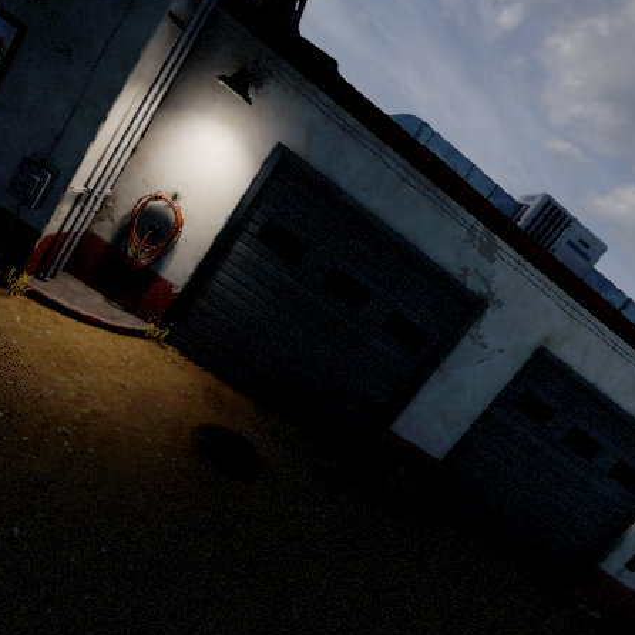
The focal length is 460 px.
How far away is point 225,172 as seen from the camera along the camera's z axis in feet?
20.2

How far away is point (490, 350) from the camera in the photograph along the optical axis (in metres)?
6.46

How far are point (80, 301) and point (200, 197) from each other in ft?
6.51

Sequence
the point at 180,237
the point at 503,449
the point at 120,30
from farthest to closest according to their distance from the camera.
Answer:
the point at 503,449, the point at 180,237, the point at 120,30

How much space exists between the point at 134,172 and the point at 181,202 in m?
0.66

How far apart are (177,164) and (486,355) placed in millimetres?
4939

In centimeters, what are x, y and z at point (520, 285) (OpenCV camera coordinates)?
(291, -45, 623)

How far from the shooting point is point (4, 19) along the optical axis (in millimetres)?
5118

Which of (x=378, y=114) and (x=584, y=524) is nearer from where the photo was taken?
(x=378, y=114)

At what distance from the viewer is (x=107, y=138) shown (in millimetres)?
5518

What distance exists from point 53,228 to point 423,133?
517cm

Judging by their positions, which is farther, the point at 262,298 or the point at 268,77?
the point at 262,298

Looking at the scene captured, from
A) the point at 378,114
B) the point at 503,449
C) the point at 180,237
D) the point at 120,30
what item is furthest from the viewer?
the point at 503,449

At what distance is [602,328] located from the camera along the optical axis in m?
6.28

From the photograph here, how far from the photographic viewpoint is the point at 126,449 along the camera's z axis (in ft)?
14.9

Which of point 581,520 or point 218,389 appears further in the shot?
point 581,520

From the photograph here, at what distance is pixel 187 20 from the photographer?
542cm

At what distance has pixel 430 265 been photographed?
636 centimetres

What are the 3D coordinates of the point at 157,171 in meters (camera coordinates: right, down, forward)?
(-1.99, -1.84, 6.22)

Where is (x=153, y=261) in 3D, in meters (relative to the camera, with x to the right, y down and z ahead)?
(-2.14, -0.73, 6.44)

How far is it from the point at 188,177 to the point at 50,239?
1.76m

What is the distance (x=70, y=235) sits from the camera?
19.3 ft

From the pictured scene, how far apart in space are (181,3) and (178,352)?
13.7 ft
